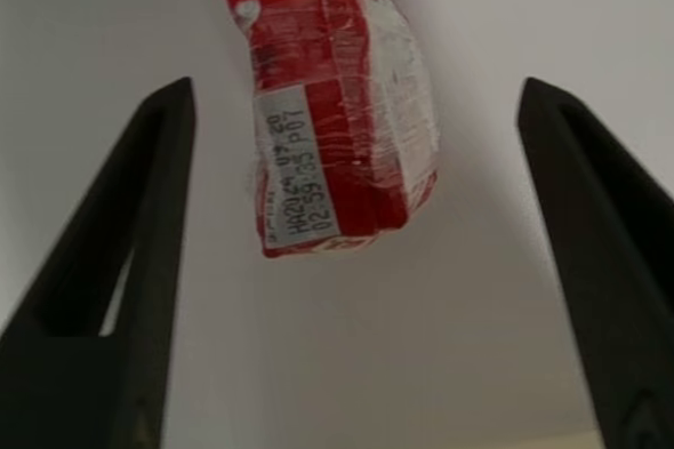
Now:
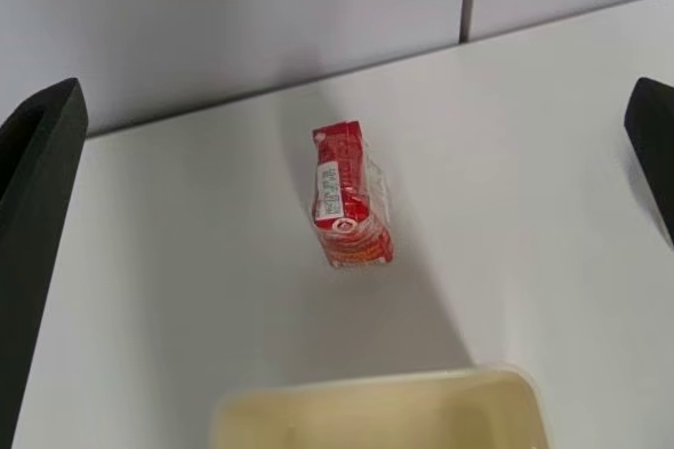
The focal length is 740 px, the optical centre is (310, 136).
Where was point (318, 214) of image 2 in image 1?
[273, 230]
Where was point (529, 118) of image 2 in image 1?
out of view
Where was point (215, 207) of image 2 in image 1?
[76, 103]
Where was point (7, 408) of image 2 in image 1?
on the gripper
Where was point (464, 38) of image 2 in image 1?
out of view
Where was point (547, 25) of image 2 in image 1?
out of view
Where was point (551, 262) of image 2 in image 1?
out of view
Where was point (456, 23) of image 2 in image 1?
out of view
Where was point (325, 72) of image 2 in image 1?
out of view
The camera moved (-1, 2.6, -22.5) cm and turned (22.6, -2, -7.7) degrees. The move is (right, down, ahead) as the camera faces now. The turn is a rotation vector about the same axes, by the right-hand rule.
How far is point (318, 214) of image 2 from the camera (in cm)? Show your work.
Same point in image 1: (273, 230)
Lens distortion: small
With the camera's turn undone = (273, 230) rotated by (-22.6, 2, 7.7) degrees = (260, 554)
Shift in y = 554 - 214 = 340 px
Pixels from centre = 554 - 136 = 418 px
Depth = (focal length * move down - pixels from centre * move ahead) / shift = (740 * 2.6 - 418 * (-22.5)) / 340 = (1924 - (-9405)) / 340 = 11329 / 340 = 33.3 cm
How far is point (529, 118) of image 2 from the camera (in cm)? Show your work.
Same point in image 1: out of view, so can't triangulate
Depth ≈ 43.3 cm
